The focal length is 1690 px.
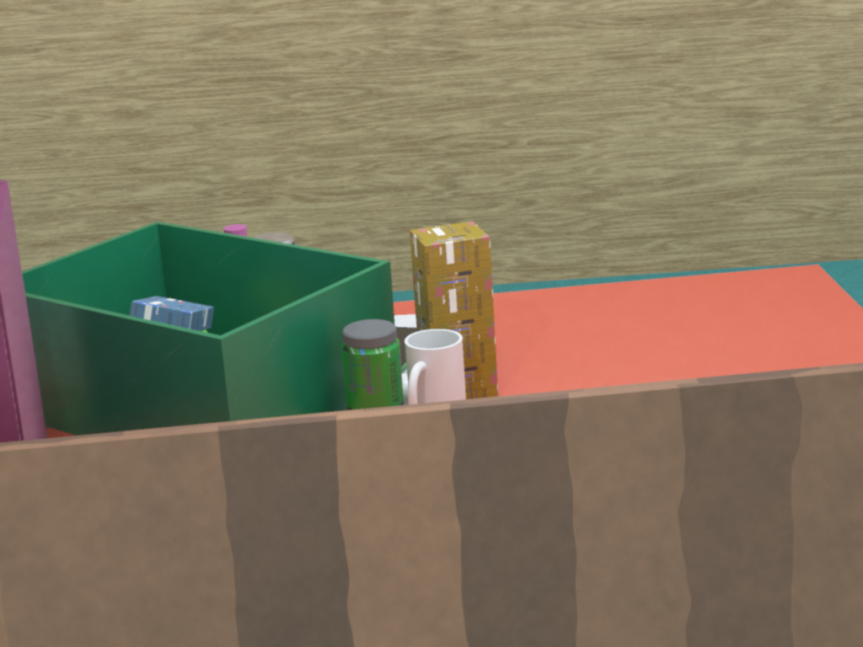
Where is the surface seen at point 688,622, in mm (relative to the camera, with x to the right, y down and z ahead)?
(253, 294, 1663)

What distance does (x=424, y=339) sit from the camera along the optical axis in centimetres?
200.4

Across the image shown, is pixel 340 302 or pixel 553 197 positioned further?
pixel 553 197

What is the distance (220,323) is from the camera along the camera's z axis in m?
2.26

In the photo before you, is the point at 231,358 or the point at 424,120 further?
the point at 424,120

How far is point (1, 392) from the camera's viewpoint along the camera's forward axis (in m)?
1.67

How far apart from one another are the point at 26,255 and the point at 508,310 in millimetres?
2595

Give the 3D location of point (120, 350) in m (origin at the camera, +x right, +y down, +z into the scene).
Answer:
(-0.358, 0.031, 1.945)

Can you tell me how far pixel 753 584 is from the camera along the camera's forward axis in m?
1.66

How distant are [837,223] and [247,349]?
313.3 centimetres

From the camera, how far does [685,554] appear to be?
1638 millimetres

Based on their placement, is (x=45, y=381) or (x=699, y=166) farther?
(x=699, y=166)

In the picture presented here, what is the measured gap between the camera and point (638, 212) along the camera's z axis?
15.308 feet

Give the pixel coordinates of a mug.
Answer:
[435, 366]

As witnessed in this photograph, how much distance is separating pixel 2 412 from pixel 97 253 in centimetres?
54.9

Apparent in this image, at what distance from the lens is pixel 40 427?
6.353 feet

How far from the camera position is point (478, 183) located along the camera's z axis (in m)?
4.62

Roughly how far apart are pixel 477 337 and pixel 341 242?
265.8cm
